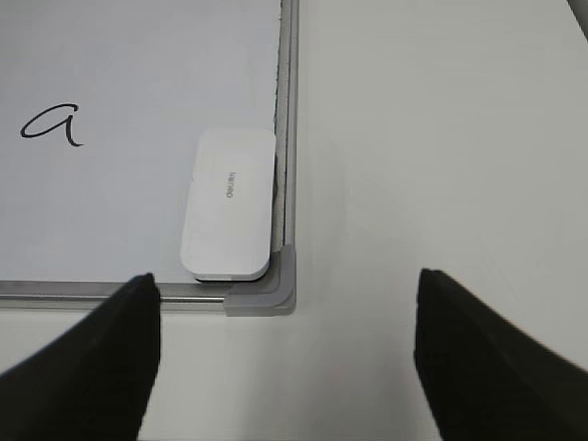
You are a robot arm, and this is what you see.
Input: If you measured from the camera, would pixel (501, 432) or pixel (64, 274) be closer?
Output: pixel (501, 432)
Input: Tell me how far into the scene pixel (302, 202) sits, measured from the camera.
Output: 0.394 metres
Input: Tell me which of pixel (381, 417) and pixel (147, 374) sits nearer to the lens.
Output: pixel (147, 374)
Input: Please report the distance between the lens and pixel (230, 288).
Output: 0.344 metres
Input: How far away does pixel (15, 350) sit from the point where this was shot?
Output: 0.337 metres
